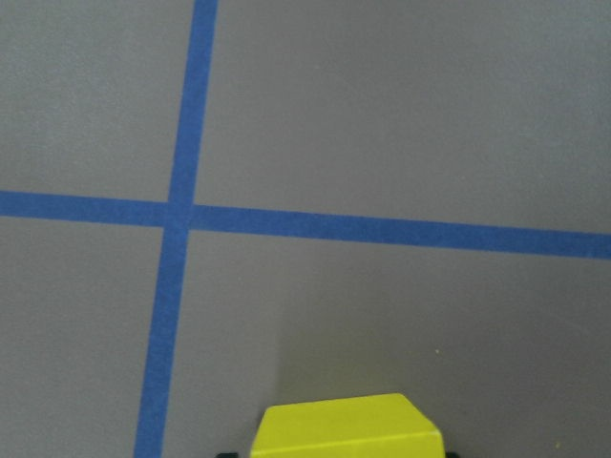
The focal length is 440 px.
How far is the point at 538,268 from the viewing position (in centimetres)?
17.0

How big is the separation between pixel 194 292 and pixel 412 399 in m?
0.09

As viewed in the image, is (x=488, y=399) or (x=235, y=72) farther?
(x=235, y=72)

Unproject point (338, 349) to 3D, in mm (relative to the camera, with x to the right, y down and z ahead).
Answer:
(12, 45, 167)

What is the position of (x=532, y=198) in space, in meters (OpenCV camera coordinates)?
(0.089, -0.013, 0.174)

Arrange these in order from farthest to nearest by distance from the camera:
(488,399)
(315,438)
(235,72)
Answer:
(235,72) > (488,399) > (315,438)

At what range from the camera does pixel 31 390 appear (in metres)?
0.17

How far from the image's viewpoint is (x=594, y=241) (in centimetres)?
17.2

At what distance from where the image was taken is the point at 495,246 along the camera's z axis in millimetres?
172

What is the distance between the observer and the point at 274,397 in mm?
164

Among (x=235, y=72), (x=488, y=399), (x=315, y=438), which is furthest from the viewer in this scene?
(x=235, y=72)

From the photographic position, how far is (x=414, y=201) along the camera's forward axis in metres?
0.17

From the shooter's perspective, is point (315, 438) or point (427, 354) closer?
point (315, 438)

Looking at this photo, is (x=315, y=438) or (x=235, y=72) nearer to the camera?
(x=315, y=438)

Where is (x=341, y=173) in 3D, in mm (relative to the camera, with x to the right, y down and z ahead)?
(14, -23, 177)

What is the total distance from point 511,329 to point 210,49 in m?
0.16

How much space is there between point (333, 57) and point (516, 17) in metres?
0.08

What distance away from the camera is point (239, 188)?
0.18 m

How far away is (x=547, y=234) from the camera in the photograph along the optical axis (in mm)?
172

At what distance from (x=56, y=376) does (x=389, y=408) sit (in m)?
0.12

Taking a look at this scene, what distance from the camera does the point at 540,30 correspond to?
185 mm

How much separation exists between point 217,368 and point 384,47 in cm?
14.5

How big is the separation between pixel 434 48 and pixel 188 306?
145 millimetres
